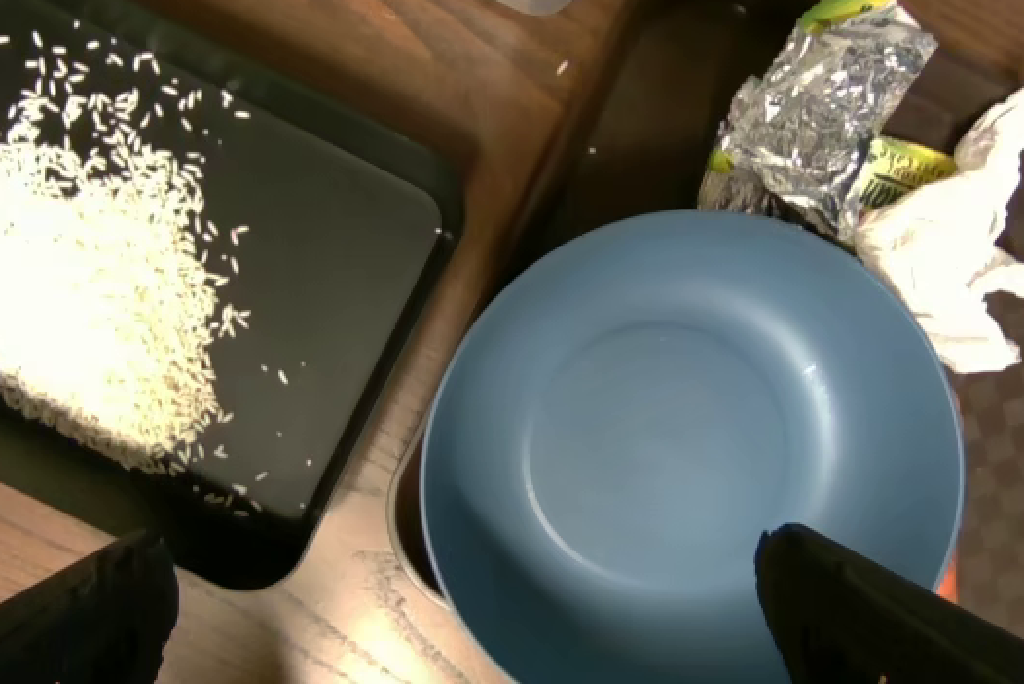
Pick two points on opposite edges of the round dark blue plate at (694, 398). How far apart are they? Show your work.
True span ≈ 19.7 cm
Edges: (425, 450), (960, 450)
Span in the image = 960 − 425 = 535 px
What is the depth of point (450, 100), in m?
0.27
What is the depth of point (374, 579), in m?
0.29
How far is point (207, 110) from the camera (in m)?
0.27
